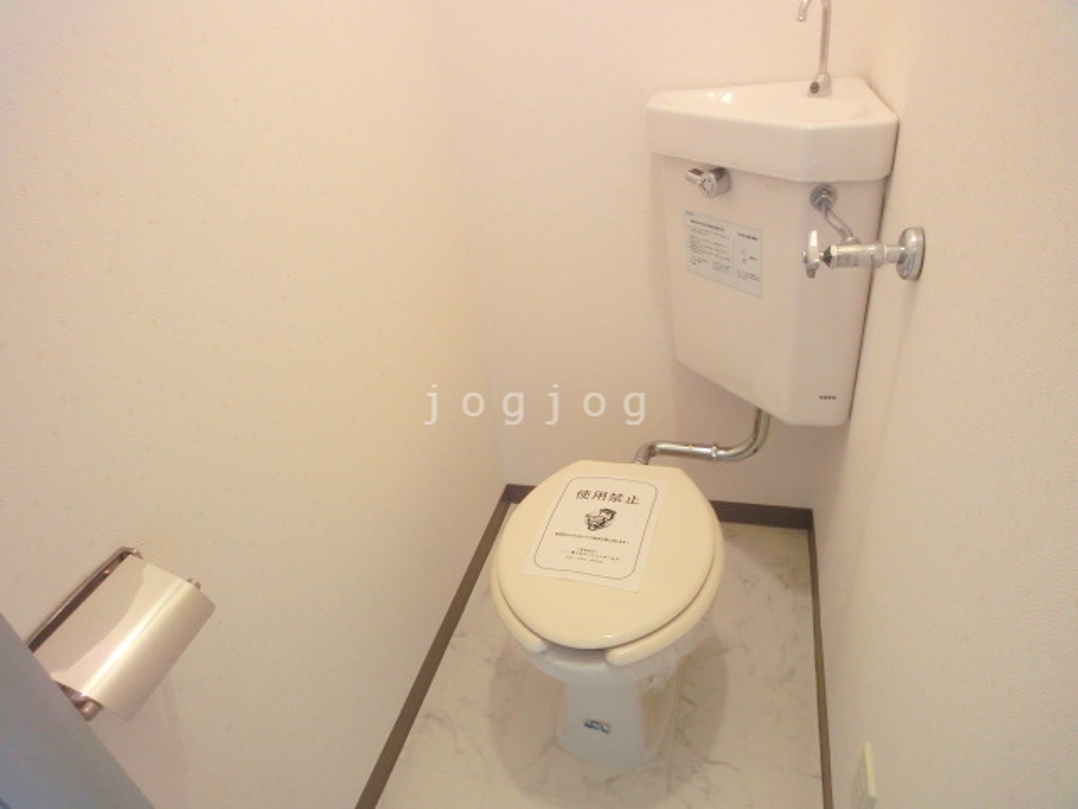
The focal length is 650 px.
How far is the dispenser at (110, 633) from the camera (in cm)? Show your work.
Edge pixels: (72, 703), (196, 581)
Actual span ≈ 15.4 cm
Apparent span = √((196 − 72)² + (703 − 581)²) = 174 px
Distance from the camera = focal length × actual span / apparent span = 650 × 15.4 / 174 = 57.5 cm
